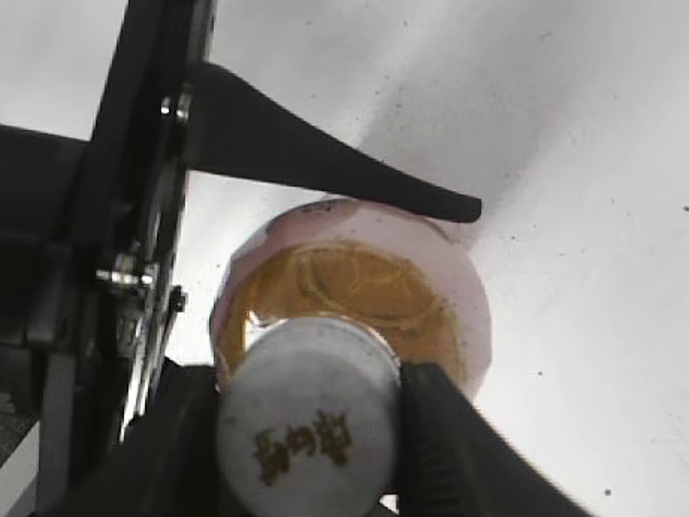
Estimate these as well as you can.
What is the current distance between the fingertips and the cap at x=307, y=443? 1.5 cm
